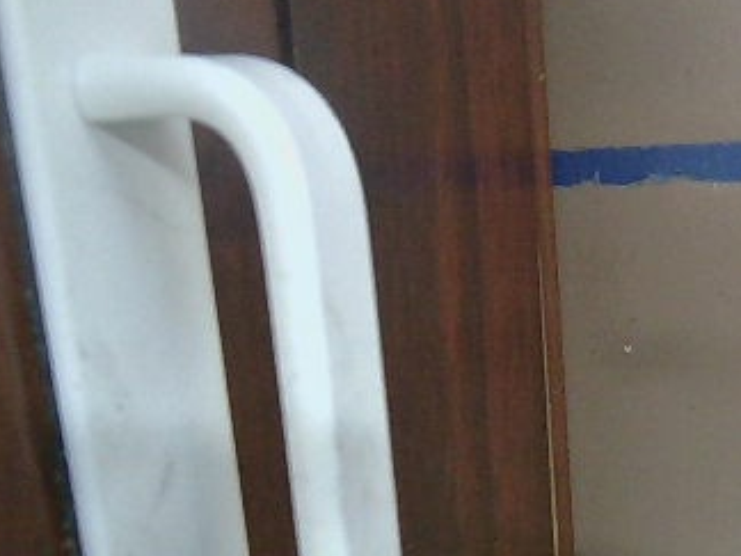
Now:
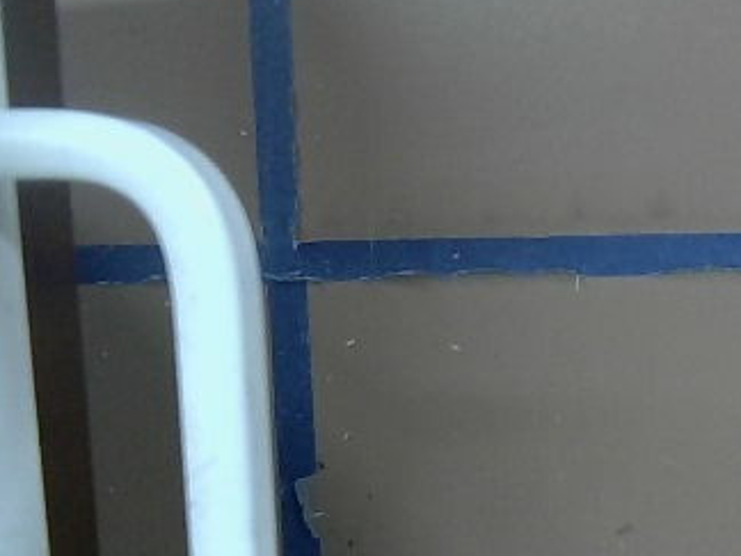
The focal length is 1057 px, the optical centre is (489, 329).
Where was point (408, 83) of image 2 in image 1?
out of view
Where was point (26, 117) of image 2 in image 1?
moved
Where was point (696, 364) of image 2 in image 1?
out of view
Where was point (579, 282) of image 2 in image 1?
out of view
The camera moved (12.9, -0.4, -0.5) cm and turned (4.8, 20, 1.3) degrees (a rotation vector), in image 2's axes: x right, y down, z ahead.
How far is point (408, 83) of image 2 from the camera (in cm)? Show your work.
Same point in image 1: out of view, so can't triangulate
Depth: about 25.1 cm
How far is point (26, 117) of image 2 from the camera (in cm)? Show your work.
Same point in image 1: it moved, so can't triangulate
Depth: about 12.0 cm
